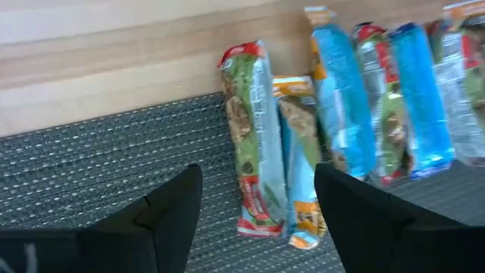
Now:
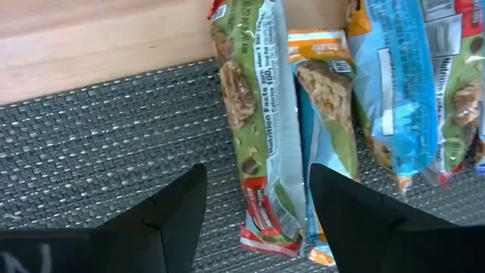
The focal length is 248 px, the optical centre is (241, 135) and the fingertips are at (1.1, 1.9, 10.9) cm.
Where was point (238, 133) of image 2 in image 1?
[239, 144]
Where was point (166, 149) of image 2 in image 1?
[183, 157]
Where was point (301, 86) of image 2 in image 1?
[282, 113]
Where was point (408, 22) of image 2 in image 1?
[350, 73]
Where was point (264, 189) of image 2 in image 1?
[257, 185]
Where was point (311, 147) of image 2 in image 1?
[290, 156]
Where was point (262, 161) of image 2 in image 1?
[256, 164]
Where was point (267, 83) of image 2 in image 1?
[259, 111]
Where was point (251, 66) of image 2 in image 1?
[248, 99]
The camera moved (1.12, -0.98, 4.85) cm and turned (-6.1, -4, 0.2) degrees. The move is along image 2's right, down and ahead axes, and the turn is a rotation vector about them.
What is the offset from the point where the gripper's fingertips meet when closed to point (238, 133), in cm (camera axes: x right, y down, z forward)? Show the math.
In image 1: (239, 144)
Lens distortion: small
With the camera's turn undone = (239, 144) rotated by (6.1, 4, -0.2) degrees = (256, 118)
Parallax in x = 256 − 238 = 18 px
Pixels from centre = 256 − 241 = 15 px
Depth = (focal length × move right − pixels from centre × move ahead) / parallax = (248 × 1.12 − 15 × 4.85) / 18 = (277.76 − 72.75) / 18 = 205.01 / 18 = 11.4 cm
Right of the camera = (x − centre x) × depth / focal length = (238 − 241) × 11.4 / 248 = -0.1 cm
Down from the camera = (y − centre y) × depth / focal length = (133 − 135) × 11.4 / 248 = -0.1 cm
From the fingertips = (right, down, depth) − fingertips = (-0.1, -0.1, 11.4) − (1.1, 1.9, 10.9) = (-1.2, -2.0, 0.5) cm
Between the fingers? maybe
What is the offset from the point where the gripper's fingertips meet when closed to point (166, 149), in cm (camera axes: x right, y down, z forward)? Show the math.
In image 1: (183, 157)
Lens distortion: small
With the camera's turn undone = (183, 157) rotated by (6.1, 4, -0.2) degrees = (201, 131)
Parallax in x = 201 − 166 = 35 px
Pixels from centre = 201 − 241 = -40 px
Depth = (focal length × move right − pixels from centre × move ahead) / parallax = (248 × 1.12 − (-40) × 4.85) / 35 = (277.76 − (-194)) / 35 = 471.76 / 35 = 13.5 cm
Right of the camera = (x − centre x) × depth / focal length = (166 − 241) × 13.5 / 248 = -4.1 cm
Down from the camera = (y − centre y) × depth / focal length = (149 − 135) × 13.5 / 248 = 0.8 cm
From the fingertips = (right, down, depth) − fingertips = (-4.1, 0.8, 13.5) − (1.1, 1.9, 10.9) = (-5.2, -1.1, 2.6) cm
Between the fingers? no
